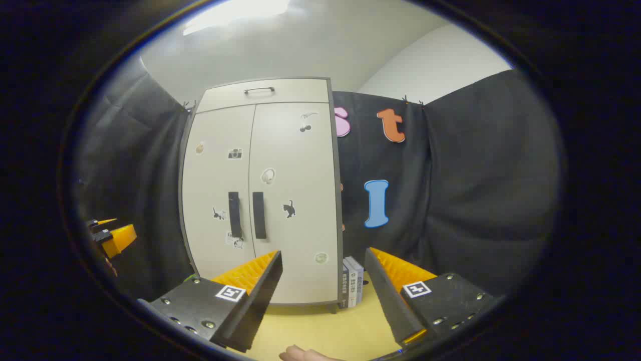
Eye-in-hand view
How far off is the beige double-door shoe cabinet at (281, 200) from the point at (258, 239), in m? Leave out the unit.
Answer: 0.154
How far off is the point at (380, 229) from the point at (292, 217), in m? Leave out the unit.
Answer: 0.722
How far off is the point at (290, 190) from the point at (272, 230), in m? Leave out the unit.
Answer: 0.149
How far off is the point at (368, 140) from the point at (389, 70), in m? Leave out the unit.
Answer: 1.157
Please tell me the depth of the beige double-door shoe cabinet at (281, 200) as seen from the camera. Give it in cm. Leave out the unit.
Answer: 45.3
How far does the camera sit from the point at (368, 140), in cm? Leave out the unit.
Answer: 95.1
